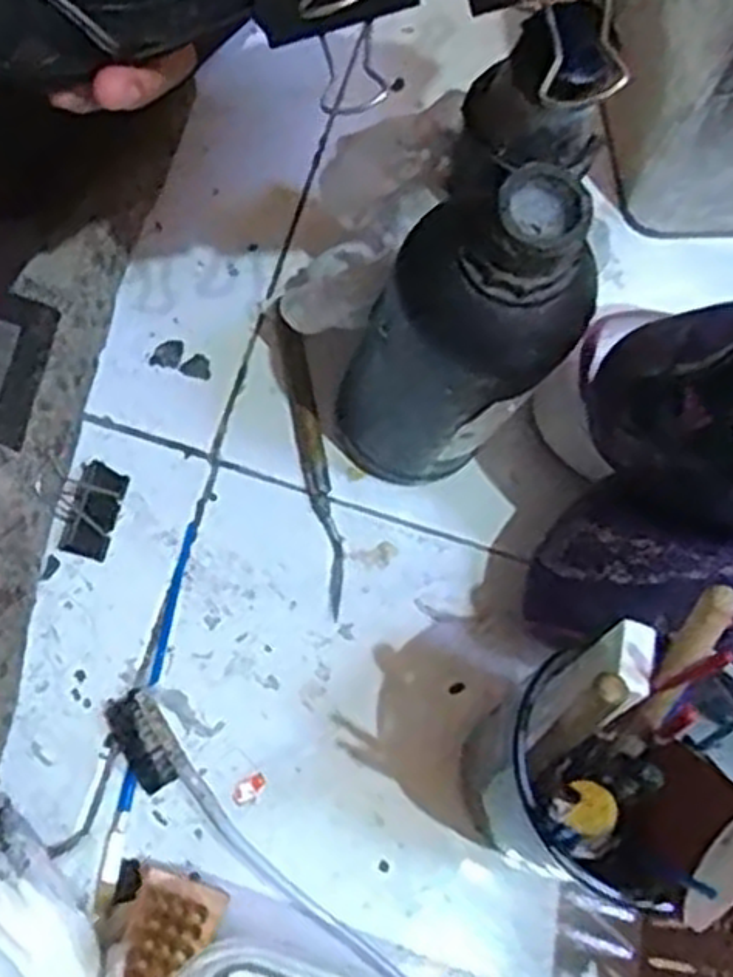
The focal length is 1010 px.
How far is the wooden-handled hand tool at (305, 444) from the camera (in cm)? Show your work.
Edges: (275, 305), (337, 619)
True size across the line of sight ≈ 14.7 cm
Size in pixels = √((337 − 275)² + (619 − 305)²) = 320 px
Distance from the camera = focal length × true size / size in pixels = 1010 × 14.7 / 320 = 46.4 cm
